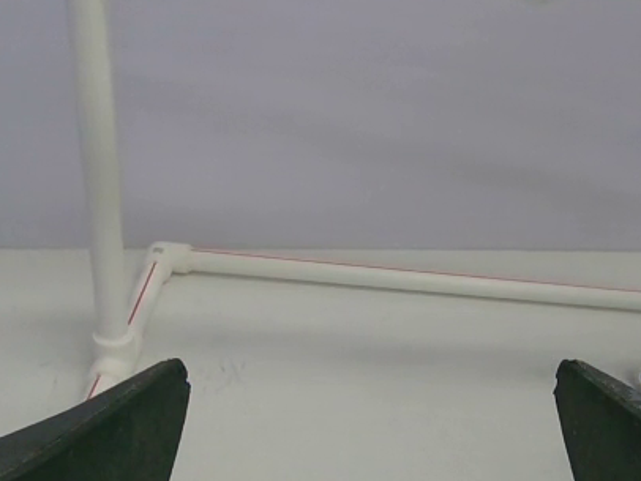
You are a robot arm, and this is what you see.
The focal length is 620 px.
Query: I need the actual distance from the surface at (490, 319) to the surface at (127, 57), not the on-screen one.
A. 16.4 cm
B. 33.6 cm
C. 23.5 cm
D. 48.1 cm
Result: D. 48.1 cm
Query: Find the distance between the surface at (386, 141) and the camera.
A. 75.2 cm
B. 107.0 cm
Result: A. 75.2 cm
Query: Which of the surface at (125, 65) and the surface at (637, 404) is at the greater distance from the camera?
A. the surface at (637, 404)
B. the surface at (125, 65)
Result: B. the surface at (125, 65)
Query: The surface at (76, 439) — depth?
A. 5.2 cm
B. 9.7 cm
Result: B. 9.7 cm
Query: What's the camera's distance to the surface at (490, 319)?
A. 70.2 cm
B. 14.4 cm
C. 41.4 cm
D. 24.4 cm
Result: A. 70.2 cm
